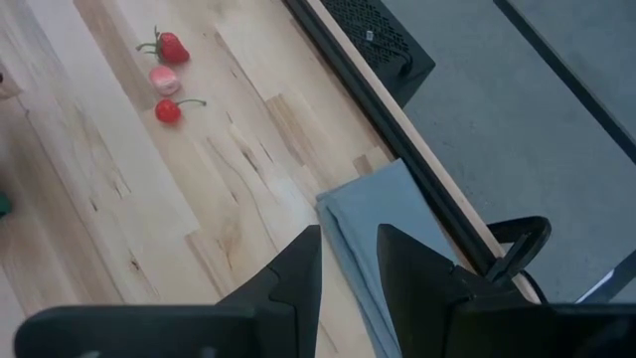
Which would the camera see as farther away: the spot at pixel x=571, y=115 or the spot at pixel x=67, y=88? The spot at pixel x=571, y=115
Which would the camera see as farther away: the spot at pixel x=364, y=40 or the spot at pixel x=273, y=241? The spot at pixel x=364, y=40
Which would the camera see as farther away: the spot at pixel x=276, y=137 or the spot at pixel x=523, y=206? The spot at pixel x=523, y=206
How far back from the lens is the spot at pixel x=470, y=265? 357 mm
